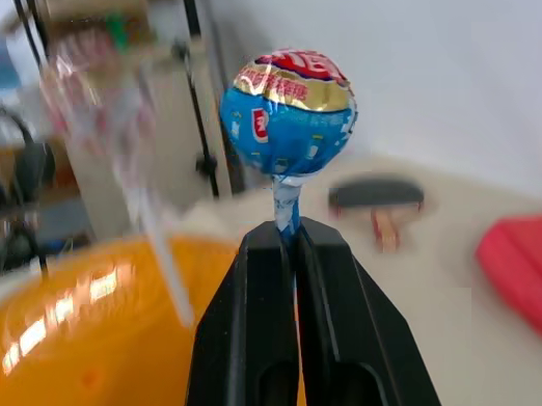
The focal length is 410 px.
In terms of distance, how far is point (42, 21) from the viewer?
93.4 centimetres

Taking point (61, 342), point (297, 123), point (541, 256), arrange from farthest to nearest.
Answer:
1. point (541, 256)
2. point (61, 342)
3. point (297, 123)

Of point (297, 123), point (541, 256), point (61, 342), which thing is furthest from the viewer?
point (541, 256)

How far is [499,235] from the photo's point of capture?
0.46 m

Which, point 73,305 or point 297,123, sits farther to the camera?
point 73,305

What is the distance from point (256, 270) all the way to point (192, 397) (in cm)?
2.4

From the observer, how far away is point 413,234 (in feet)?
1.75

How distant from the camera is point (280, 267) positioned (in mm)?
74

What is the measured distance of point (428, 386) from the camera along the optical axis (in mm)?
59

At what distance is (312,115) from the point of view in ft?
0.27

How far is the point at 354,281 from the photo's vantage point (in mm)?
72

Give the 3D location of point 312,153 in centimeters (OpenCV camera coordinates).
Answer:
(0.8, -1.0, 8.5)

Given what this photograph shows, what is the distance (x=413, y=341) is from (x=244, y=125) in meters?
0.05

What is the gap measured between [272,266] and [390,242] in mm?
478

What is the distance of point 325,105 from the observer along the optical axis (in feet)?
0.28

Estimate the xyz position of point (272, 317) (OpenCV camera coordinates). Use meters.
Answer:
(0.000, 0.018, 0.064)

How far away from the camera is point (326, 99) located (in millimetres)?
86

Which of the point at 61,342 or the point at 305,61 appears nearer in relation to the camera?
the point at 305,61

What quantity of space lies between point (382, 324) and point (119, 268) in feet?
0.53

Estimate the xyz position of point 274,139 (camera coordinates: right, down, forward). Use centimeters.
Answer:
(0.1, -1.3, 8.4)

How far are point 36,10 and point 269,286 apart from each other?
1.12 metres
